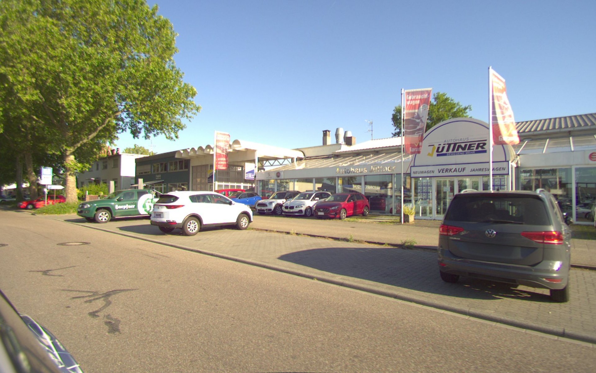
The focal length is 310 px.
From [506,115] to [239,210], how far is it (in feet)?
38.1

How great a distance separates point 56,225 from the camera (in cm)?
1692

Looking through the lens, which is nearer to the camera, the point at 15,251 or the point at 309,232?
the point at 15,251

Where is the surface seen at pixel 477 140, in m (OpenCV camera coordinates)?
(8.58, -2.01, 14.46)

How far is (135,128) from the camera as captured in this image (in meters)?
29.3

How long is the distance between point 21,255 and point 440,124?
16856mm

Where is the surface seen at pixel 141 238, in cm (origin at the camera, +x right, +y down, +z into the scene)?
(-568, 192, 1157)

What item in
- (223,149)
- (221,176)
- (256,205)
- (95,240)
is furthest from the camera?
(221,176)

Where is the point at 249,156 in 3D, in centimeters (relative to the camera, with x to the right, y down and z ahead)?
(-411, -267, 2906)

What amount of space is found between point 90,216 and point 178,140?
1089cm

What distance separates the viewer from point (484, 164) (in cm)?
1411

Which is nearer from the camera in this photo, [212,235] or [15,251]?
[15,251]

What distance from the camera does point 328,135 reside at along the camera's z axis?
4032 centimetres

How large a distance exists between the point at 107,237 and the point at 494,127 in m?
15.8

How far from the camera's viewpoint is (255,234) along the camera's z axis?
12.9 metres

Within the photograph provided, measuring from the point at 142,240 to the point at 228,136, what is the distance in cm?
1559

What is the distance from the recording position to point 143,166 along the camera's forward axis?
146ft

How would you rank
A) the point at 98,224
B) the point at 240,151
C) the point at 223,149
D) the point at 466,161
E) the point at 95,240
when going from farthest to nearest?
the point at 240,151 > the point at 223,149 > the point at 98,224 > the point at 466,161 > the point at 95,240

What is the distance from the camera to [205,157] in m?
32.6

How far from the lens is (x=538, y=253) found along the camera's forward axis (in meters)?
4.21

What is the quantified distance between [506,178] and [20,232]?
22565mm

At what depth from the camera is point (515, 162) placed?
1352 cm

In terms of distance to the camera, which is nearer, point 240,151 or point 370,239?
point 370,239
